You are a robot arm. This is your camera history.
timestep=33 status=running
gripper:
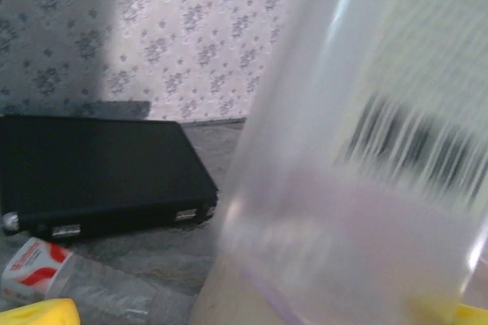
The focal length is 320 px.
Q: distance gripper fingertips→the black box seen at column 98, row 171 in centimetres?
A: 41.3 centimetres
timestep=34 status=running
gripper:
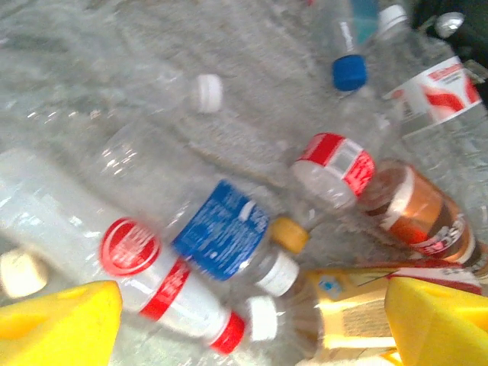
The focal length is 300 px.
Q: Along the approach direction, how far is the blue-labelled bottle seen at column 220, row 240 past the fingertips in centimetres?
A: 9.2 centimetres
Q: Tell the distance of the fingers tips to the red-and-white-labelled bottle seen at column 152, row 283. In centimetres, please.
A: 12.7 centimetres
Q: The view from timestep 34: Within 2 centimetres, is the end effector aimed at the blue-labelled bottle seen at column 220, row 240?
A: nope
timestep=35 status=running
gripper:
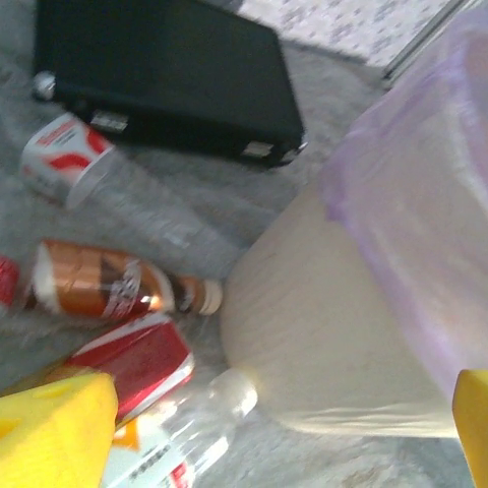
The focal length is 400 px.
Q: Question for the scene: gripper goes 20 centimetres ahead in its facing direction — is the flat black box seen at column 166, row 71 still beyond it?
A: yep
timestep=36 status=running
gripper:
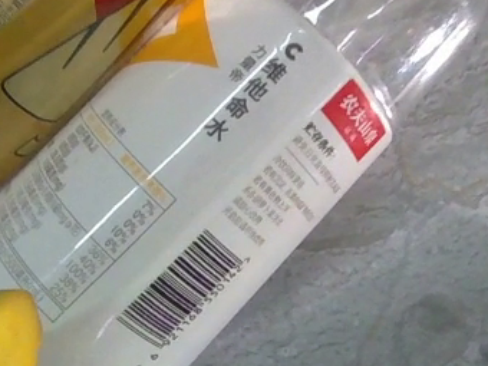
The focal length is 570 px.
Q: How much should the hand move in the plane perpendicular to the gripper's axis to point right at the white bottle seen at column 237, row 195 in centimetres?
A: 1.2 centimetres to the left / 0.0 centimetres up
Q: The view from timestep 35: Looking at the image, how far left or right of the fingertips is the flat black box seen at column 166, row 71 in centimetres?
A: 12.3 centimetres to the left
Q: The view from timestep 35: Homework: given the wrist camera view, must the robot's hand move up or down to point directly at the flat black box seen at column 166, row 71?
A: up
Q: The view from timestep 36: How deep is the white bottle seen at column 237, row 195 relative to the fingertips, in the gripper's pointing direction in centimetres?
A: 3.6 centimetres
